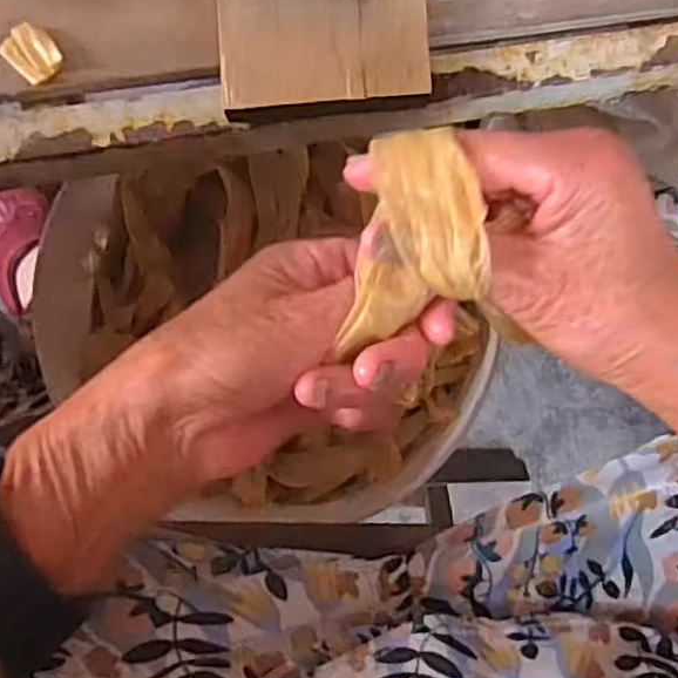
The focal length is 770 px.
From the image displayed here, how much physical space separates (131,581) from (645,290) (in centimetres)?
22.6

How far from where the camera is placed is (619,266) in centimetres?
22.5

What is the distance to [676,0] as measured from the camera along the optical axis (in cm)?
33.6

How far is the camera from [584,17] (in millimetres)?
335

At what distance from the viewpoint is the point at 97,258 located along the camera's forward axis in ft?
1.66

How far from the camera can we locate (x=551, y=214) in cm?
23.4

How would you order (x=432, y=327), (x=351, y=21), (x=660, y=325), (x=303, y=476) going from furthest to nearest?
(x=303, y=476), (x=351, y=21), (x=432, y=327), (x=660, y=325)

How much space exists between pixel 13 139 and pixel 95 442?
15.5 centimetres

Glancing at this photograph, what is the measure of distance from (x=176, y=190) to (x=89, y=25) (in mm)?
171

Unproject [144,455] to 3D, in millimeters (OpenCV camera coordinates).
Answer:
(-59, 35, 246)

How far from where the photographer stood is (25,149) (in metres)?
0.33

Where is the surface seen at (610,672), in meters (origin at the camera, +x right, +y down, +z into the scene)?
(0.095, 0.117, 0.267)

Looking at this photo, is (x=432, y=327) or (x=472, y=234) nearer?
(x=472, y=234)

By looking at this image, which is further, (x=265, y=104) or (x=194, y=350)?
(x=265, y=104)

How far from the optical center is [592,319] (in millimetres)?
232

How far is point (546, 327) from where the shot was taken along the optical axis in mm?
241

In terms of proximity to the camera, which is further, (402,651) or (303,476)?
(303,476)

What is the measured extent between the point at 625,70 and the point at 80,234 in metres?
0.32

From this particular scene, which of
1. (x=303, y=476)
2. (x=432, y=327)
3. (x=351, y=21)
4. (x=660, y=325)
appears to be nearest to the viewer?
(x=660, y=325)

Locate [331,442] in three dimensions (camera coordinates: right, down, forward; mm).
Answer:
(-4, 61, 460)

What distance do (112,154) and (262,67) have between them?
0.251 feet

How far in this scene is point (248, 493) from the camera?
0.45 meters
